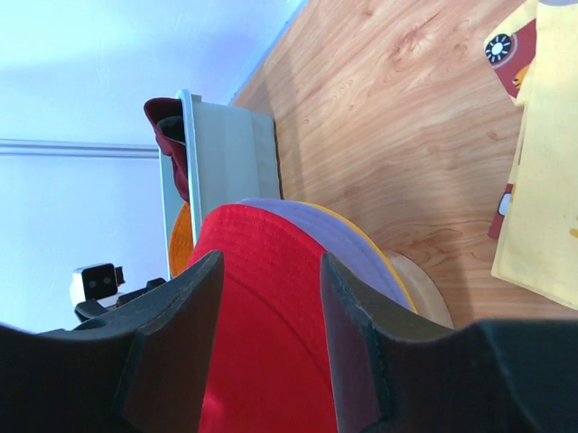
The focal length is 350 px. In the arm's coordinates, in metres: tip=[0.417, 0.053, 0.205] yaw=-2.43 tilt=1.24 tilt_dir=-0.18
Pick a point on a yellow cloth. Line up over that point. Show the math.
Yellow cloth: pixel (536, 254)
Where the gripper would land: (513, 239)
Offset right in the picture: about 0.016 m
Offset up in the picture: about -0.009 m
Picture right, in the arm's axes = (cos(yaw), sin(yaw)) = (cos(-2.43), sin(-2.43)) = (-0.757, -0.653)
Picture up, in the arm's axes = (-sin(yaw), cos(yaw)) = (0.653, -0.757)
Move = offset right * picture right + offset up * picture up = 0.016 * (-0.757, -0.653) + (-0.009) * (0.653, -0.757) = (-0.018, -0.004) m
Target = tip + move = (0.417, 0.053) + (-0.018, -0.004) = (0.399, 0.049) m
Length of the move = sqrt((-0.018)^2 + (-0.004)^2) = 0.018 m
Lined up to begin with (within 0.02 m)? 0.018 < 0.02, so yes
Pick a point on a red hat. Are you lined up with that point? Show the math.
Red hat: pixel (269, 379)
Where the gripper would land: (513, 239)
Offset right in the picture: about -0.045 m
Offset up in the picture: about -0.078 m
Picture right, in the arm's axes = (cos(yaw), sin(yaw)) = (cos(-2.43), sin(-2.43)) = (-0.757, -0.653)
Picture up, in the arm's axes = (-sin(yaw), cos(yaw)) = (0.653, -0.757)
Move = offset right * picture right + offset up * picture up = -0.045 * (-0.757, -0.653) + (-0.078) * (0.653, -0.757) = (-0.017, 0.088) m
Target = tip + move = (0.417, 0.053) + (-0.017, 0.088) = (0.400, 0.141) m
Length of the move = sqrt((-0.017)^2 + 0.088^2) = 0.090 m
Lined up (within 0.02 m)? 0.090 >= 0.02, so no
